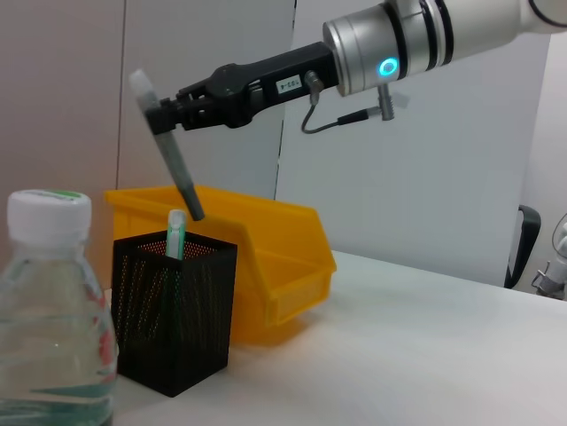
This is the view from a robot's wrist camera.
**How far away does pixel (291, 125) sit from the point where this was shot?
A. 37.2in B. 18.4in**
A.

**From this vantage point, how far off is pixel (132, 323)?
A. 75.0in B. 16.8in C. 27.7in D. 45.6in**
B.

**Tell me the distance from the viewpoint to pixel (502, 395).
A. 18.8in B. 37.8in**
A.

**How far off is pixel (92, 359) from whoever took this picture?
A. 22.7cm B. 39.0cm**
A.

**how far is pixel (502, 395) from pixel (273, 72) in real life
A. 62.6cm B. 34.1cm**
B.

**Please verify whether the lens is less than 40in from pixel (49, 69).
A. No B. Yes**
B.

